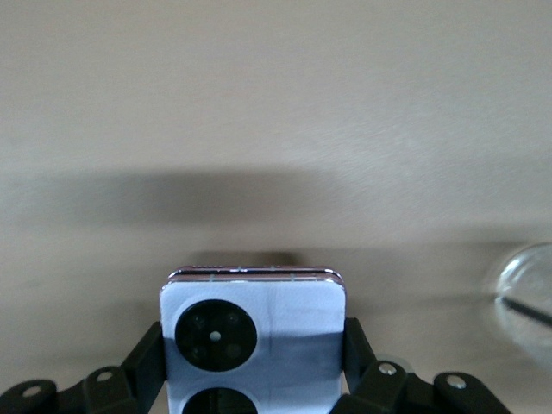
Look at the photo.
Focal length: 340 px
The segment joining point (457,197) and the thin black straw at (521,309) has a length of 7.1 cm.
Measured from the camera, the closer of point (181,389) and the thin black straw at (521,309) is point (181,389).
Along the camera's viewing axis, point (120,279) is 18.7 cm out.
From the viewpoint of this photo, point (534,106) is 17.7 cm away.
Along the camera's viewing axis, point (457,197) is 18.1 cm out.
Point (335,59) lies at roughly 17.7 cm from the camera.
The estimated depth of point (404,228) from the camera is 18.3 cm.
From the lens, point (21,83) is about 18.1 cm away.
